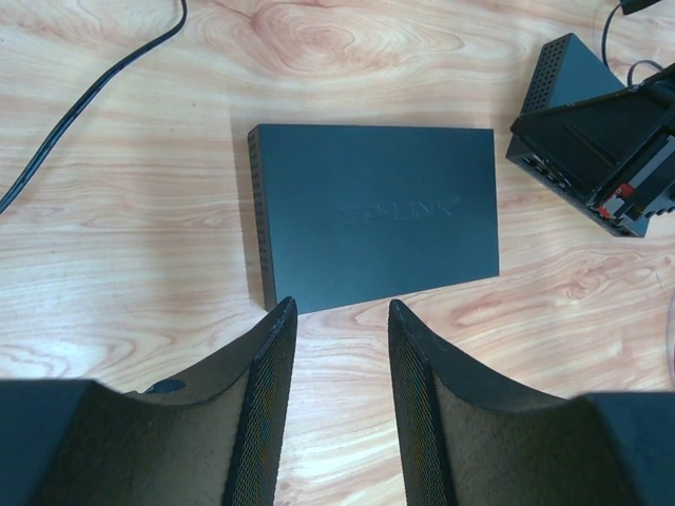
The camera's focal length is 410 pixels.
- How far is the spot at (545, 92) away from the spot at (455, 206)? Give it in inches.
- 4.9 inches
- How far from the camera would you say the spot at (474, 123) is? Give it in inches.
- 11.7 inches
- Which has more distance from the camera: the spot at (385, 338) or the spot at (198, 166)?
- the spot at (385, 338)
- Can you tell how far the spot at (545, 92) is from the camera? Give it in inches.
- 11.8 inches
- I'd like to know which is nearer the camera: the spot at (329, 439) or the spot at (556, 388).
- the spot at (329, 439)
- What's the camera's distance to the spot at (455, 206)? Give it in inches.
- 10.2 inches
